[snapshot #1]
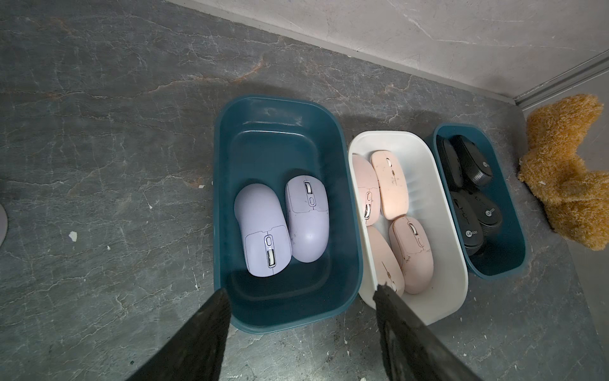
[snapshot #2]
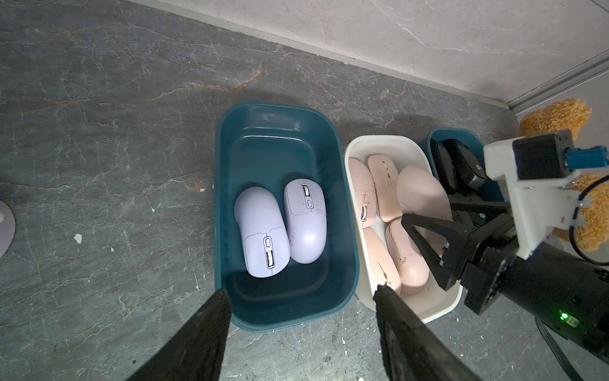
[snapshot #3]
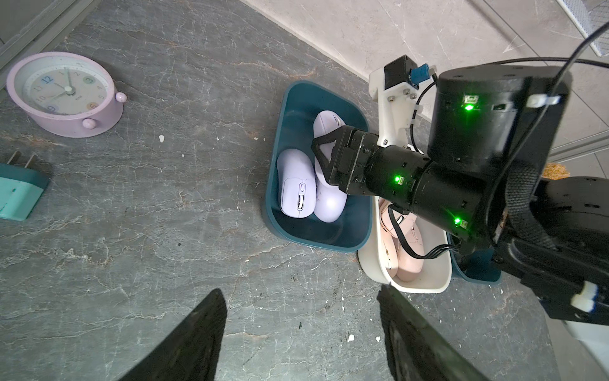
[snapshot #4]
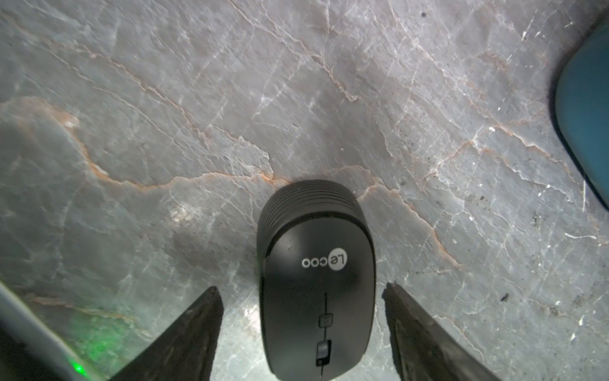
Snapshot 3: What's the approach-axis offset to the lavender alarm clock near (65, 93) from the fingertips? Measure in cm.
20 cm.
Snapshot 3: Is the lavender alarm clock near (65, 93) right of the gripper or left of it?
Left.
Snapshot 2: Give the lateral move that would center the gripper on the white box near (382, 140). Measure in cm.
Right by 13 cm.
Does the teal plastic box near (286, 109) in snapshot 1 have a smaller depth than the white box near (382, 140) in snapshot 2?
Yes.
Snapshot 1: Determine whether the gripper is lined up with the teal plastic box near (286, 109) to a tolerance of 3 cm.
No.
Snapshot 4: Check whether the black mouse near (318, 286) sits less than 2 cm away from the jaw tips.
Yes.
